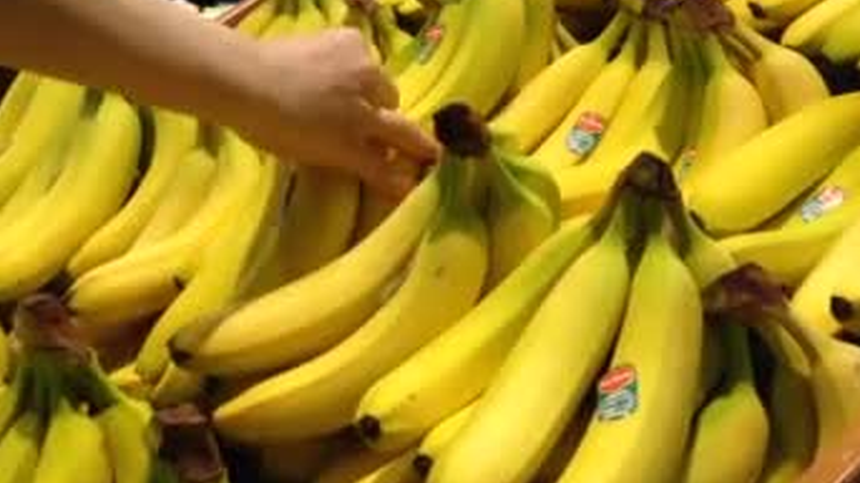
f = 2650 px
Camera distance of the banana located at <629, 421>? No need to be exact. About 112 centimeters
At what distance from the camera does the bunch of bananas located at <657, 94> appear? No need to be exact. About 143 centimeters
